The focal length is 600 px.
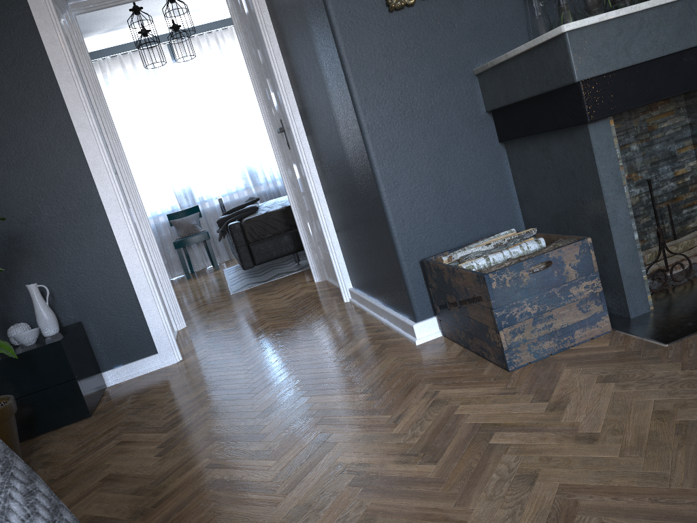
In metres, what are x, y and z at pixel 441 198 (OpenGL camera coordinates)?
(0.37, 0.29, -2.40)

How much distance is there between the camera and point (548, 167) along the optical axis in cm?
220

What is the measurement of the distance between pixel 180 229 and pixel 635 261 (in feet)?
20.2

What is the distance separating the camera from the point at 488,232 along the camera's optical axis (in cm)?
247

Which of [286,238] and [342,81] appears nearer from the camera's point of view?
[342,81]

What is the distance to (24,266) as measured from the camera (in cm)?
312

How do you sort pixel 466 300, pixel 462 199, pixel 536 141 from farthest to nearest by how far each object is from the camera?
pixel 462 199 > pixel 536 141 > pixel 466 300

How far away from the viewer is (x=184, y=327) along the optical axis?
4.26m

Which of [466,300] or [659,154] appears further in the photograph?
[659,154]

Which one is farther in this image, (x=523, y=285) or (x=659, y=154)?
(x=659, y=154)

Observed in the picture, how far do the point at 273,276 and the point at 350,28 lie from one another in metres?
3.32

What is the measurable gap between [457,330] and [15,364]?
6.34ft

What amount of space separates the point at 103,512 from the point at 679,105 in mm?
2676

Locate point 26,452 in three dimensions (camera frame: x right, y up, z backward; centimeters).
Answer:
(-136, -77, -256)

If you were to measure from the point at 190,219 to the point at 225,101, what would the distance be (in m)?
1.57

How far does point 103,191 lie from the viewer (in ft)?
10.3

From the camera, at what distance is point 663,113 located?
2548 millimetres

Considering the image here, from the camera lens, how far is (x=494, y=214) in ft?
8.08

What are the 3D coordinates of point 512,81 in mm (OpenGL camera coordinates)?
(586, 677, -2153)

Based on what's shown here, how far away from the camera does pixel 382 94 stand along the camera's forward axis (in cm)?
230

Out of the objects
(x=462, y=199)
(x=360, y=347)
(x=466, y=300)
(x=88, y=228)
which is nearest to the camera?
(x=466, y=300)

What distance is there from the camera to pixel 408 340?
2498mm

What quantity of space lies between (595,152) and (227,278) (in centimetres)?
465
